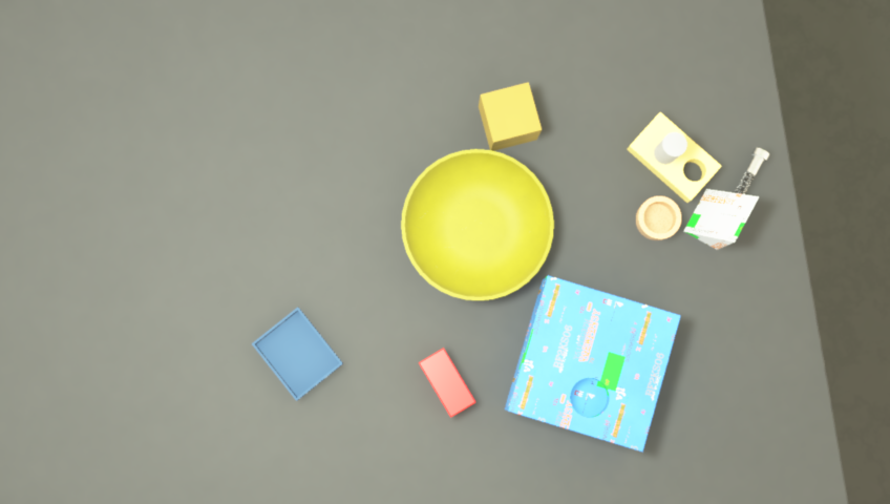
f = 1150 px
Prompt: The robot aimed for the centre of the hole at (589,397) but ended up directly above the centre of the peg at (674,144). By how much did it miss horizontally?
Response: approximately 24cm

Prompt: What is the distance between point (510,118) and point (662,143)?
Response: approximately 14cm

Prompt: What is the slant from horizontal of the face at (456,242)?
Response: approximately 0 deg

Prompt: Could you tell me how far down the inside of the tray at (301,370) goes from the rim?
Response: approximately 1cm

